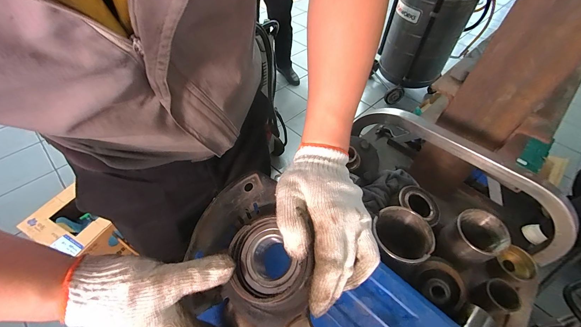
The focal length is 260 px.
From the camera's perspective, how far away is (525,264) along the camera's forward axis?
464 millimetres

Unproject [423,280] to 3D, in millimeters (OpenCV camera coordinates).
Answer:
(201, 177, 393)

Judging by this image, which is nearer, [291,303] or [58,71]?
[58,71]

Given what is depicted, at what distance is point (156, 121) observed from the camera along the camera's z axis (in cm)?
24.9

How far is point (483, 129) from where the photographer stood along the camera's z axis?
52.0 centimetres

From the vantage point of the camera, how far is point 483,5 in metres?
1.61

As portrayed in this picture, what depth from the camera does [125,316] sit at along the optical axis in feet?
0.67

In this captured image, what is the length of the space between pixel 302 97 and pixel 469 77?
62.77 inches

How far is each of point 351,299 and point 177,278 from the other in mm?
206

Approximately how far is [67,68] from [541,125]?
0.69 metres

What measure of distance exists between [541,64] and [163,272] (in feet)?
1.96

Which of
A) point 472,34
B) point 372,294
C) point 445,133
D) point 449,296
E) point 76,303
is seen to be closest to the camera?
point 76,303

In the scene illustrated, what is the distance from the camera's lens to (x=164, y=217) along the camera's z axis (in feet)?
1.58

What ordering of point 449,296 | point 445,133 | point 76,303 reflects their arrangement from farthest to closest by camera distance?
point 445,133
point 449,296
point 76,303

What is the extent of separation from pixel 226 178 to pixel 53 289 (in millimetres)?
350

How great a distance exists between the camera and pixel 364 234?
10.01 inches

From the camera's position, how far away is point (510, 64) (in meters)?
0.44

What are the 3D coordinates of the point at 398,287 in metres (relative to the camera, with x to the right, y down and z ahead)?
(0.136, 0.155, 0.325)

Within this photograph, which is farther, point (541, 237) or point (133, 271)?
point (541, 237)

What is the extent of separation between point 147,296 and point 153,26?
20.0 cm

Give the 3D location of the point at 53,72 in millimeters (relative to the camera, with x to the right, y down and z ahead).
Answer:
(-139, -53, 151)

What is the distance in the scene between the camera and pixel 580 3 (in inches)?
13.87
